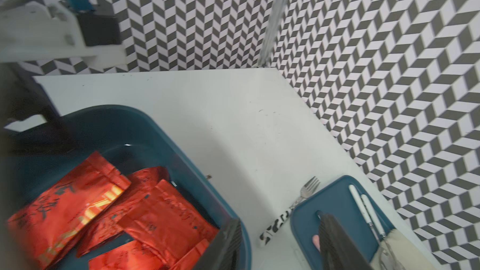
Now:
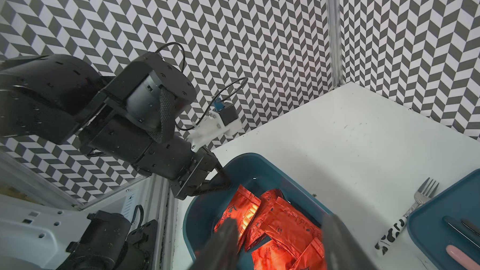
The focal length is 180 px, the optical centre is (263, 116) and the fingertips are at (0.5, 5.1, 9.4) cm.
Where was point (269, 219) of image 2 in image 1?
[139, 211]
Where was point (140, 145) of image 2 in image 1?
out of view
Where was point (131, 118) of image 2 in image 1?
out of view
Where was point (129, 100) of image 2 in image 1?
out of view
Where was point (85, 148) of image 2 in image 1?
out of view
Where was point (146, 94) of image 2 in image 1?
out of view
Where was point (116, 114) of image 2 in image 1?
out of view
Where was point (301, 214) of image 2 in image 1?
[191, 207]
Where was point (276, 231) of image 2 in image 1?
[146, 229]
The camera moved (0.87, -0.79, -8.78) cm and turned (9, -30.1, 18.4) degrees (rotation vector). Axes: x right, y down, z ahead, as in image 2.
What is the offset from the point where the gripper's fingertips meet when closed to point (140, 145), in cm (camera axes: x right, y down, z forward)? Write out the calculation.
Same point in image 1: out of view, so can't triangulate
Estimated depth: about 22.5 cm
Right of the camera: about -15.5 cm
Down from the camera: about 3.3 cm
From the fingertips = (right, down, depth) - fingertips = (-15.5, 3.3, 22.5) - (0.5, 5.1, 9.4) = (-16.0, -1.8, 13.1) cm
Between the fingers? no
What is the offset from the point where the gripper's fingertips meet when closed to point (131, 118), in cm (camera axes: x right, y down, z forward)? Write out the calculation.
Same point in image 1: out of view, so can't triangulate
Estimated depth: about 19.9 cm
Right of the camera = (x - centre x) * depth / focal length = (131 - 263) * 19.9 / 180 = -14.6 cm
Down from the camera = (y - centre y) * depth / focal length = (118 - 116) * 19.9 / 180 = 0.2 cm
From the fingertips = (right, down, depth) - fingertips = (-14.6, 0.2, 19.9) - (0.5, 5.1, 9.4) = (-15.1, -4.9, 10.5) cm
Between the fingers? no
